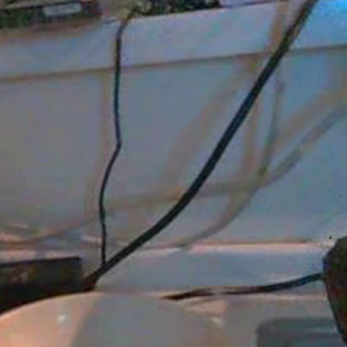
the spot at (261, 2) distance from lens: 51.8 cm
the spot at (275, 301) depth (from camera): 51.1 cm
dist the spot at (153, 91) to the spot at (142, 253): 14.1 cm
